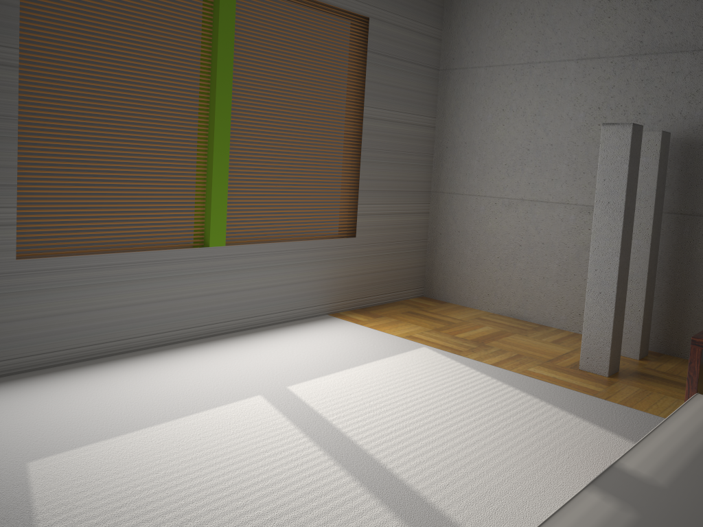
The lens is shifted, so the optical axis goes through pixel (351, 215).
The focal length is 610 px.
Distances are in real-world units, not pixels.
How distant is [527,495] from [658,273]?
9.37ft

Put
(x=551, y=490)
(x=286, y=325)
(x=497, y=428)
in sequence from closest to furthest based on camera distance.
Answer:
(x=551, y=490) < (x=497, y=428) < (x=286, y=325)

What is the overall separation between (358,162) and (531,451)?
314cm

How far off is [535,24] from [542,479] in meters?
4.03

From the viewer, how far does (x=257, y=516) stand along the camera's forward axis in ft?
7.34

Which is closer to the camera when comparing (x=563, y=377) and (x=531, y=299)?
(x=563, y=377)

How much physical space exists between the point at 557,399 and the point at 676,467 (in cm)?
196

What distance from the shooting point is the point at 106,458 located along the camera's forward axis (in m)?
2.59

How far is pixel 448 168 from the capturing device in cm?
603

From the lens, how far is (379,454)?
277cm

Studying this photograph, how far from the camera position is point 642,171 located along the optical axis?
4442 mm

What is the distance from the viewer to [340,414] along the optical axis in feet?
10.5

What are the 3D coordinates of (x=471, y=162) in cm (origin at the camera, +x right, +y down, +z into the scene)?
(116, -50, 585)

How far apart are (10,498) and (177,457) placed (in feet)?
2.09

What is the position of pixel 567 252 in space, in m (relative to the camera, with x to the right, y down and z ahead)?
(1.85, 0.32, 5.21)

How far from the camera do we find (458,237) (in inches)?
235

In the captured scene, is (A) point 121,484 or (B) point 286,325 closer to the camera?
(A) point 121,484

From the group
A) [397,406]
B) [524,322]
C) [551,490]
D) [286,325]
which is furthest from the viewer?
[524,322]

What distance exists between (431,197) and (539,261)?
131 centimetres

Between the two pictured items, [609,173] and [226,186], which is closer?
[609,173]

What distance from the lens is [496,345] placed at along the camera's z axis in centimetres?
465

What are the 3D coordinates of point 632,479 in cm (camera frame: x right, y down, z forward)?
(75, 71, 162)

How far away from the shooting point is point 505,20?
18.3 ft
